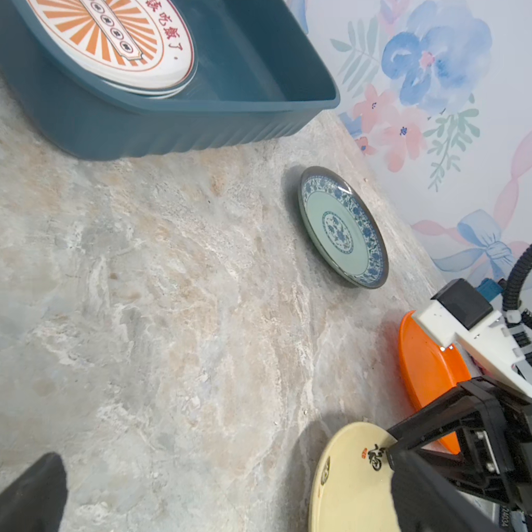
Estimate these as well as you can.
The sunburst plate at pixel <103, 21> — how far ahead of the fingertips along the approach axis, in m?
0.28 m
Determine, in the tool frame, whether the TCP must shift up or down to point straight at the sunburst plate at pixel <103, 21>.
up
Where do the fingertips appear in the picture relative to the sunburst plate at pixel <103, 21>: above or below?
below
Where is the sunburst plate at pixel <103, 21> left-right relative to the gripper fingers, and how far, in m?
0.11 m left
